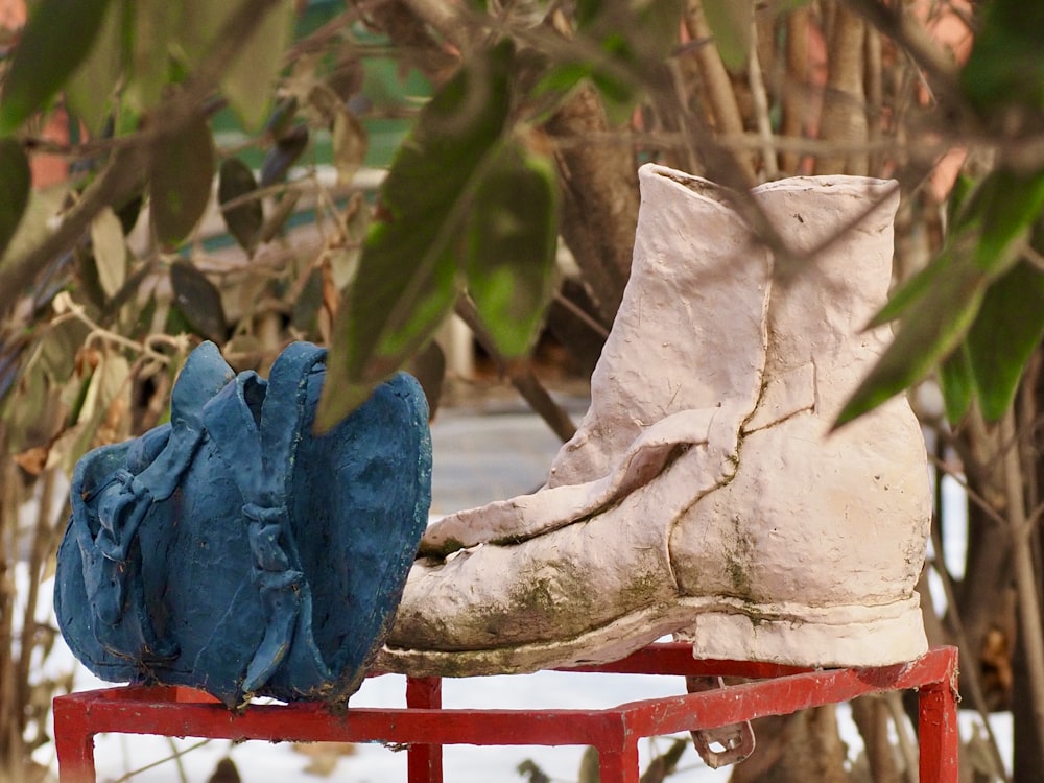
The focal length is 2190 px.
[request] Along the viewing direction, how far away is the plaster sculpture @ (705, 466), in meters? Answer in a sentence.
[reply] The plaster sculpture @ (705, 466) sits about 1.20 meters away.
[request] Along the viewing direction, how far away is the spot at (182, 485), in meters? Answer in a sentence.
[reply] The spot at (182, 485) sits about 1.21 meters away.
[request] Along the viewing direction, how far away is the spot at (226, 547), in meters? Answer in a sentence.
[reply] The spot at (226, 547) sits about 1.18 meters away.
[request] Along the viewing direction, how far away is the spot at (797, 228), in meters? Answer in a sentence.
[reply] The spot at (797, 228) sits about 1.24 meters away.
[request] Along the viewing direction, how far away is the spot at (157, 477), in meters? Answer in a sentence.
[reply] The spot at (157, 477) sits about 1.21 meters away.
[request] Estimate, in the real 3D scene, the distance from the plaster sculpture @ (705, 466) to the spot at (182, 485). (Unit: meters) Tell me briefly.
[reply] About 0.29 meters, straight-line.
